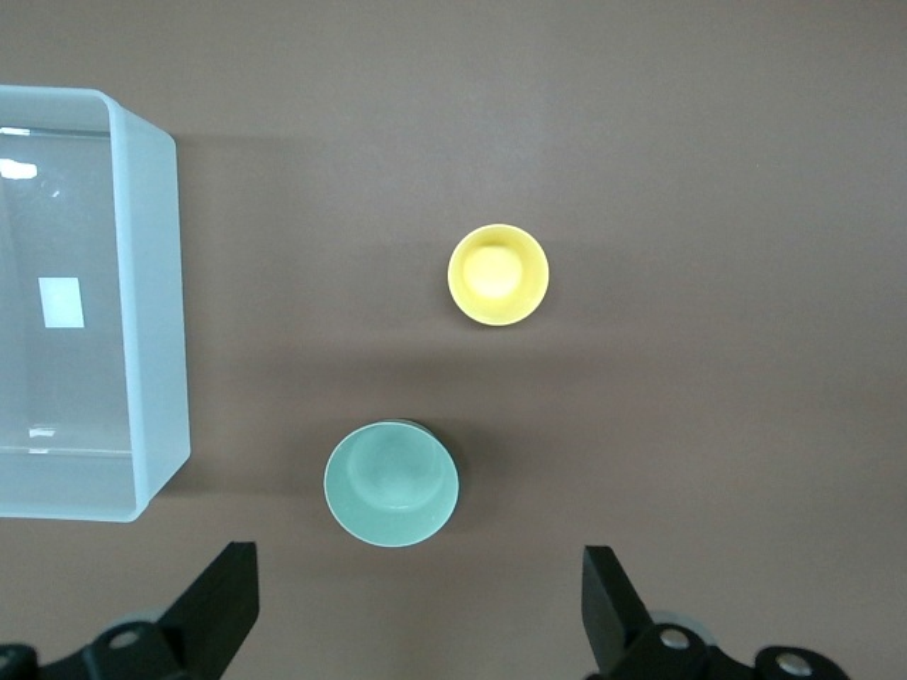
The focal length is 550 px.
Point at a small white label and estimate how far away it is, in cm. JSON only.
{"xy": [61, 296], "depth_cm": 49.8}
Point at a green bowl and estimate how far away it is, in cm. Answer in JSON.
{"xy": [391, 482], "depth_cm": 53.9}
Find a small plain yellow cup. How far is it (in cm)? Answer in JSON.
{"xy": [499, 265], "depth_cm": 49.4}
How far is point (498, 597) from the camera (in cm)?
56.2
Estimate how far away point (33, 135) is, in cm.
47.3
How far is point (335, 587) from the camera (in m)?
0.560
